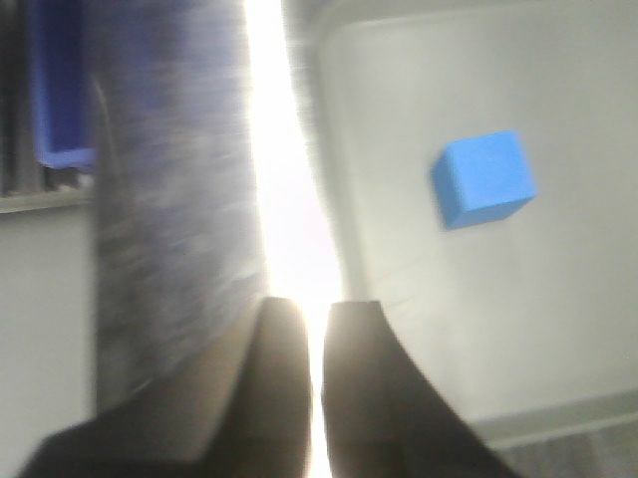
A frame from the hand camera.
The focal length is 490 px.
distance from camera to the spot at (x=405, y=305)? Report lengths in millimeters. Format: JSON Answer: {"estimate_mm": 249}
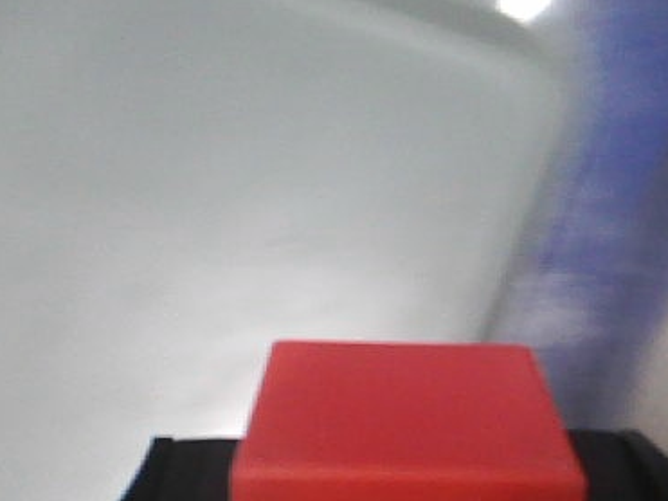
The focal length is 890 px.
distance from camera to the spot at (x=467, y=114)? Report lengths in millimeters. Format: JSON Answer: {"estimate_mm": 266}
